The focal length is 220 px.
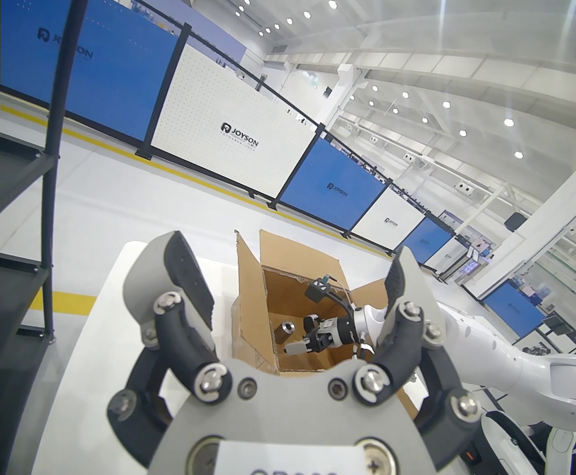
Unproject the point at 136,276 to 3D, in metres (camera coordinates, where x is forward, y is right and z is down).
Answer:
(0.082, -0.062, 0.015)

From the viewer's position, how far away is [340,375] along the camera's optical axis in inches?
2.49

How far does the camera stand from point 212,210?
2.005 metres

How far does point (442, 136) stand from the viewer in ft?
20.130

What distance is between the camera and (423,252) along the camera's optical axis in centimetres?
471.8

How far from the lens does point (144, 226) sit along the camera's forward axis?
4.608 feet

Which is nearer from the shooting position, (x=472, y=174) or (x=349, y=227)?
(x=349, y=227)

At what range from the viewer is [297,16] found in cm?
557.9

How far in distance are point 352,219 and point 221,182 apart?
2078mm

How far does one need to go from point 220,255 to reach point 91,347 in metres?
1.313

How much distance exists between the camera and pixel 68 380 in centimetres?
28.9

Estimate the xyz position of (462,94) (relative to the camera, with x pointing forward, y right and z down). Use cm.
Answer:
(480.4, 404.7, -343.4)

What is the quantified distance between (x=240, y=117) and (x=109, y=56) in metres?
1.098

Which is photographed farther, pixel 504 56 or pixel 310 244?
pixel 504 56

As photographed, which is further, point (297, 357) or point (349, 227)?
point (349, 227)

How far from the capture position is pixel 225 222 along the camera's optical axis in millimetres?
1979

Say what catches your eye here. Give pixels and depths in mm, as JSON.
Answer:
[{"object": "metal cylinder", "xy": [283, 331], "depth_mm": 530}]

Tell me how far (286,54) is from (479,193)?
267.74 inches
